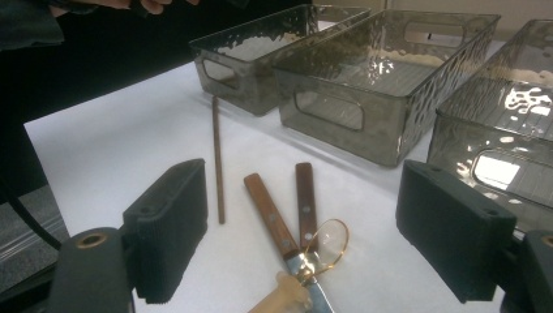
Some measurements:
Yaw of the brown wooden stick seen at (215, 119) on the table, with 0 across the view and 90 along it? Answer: Roughly 79°.
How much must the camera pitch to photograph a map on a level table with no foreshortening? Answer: Roughly 52°.
